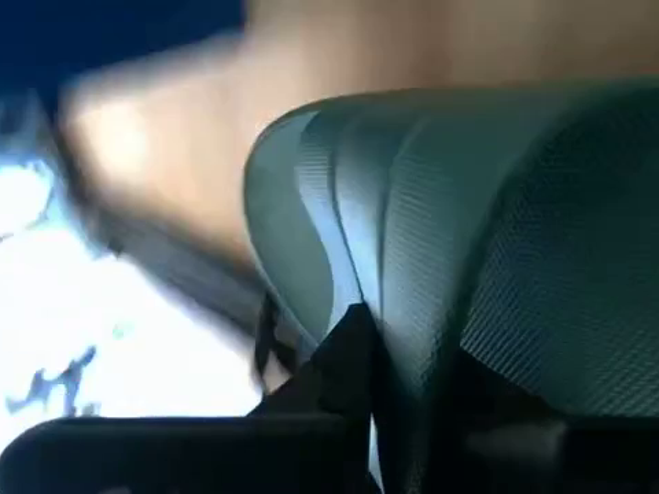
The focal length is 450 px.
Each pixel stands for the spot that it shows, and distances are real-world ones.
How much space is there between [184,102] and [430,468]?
10.69 inches

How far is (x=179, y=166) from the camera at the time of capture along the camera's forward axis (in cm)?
32.8

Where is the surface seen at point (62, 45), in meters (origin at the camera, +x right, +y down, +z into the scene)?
(-0.086, -0.065, 0.146)

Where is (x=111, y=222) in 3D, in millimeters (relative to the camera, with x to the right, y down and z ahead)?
(-221, -24, 458)

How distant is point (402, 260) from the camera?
0.080m

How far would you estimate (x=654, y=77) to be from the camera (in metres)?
0.123

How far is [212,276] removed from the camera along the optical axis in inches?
14.12

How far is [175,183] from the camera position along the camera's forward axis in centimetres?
34.3

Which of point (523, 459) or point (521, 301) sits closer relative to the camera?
point (523, 459)

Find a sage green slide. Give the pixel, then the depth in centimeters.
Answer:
[563,235], 11.0 centimeters

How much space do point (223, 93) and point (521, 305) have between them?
0.207 meters

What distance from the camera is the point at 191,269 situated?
0.380m

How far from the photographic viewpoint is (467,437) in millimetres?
55

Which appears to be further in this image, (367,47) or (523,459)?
(367,47)

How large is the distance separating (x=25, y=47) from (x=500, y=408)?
0.163 meters

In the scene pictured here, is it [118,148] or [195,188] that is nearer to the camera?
[195,188]

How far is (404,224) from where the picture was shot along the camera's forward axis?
0.267 feet
